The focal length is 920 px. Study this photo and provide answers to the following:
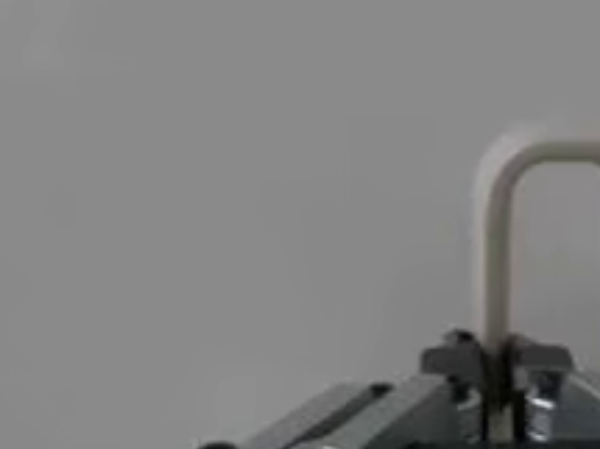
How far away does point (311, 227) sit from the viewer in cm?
55.2

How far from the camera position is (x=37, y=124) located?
56.1 centimetres

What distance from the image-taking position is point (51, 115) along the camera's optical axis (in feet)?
1.83

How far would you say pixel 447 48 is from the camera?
1.707 feet

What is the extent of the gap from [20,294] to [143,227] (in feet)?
0.28

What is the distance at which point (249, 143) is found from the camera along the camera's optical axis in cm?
54.7

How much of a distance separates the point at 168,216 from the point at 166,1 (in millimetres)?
125

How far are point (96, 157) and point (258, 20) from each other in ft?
0.41

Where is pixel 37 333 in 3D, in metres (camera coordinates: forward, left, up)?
(0.589, 0.154, -0.063)

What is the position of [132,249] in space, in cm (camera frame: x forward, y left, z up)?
(56.9, 9.6, -1.3)

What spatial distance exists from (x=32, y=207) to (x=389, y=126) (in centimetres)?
21.6

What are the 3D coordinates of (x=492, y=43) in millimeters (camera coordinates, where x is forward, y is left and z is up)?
(516, -112, 105)

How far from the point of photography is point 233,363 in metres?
0.58

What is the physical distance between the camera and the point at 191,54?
541 mm

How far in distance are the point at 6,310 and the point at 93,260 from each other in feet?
0.20

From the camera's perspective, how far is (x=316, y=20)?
1.732ft

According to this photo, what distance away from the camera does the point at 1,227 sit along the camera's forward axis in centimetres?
57.7

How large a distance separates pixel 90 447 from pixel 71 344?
0.07 meters
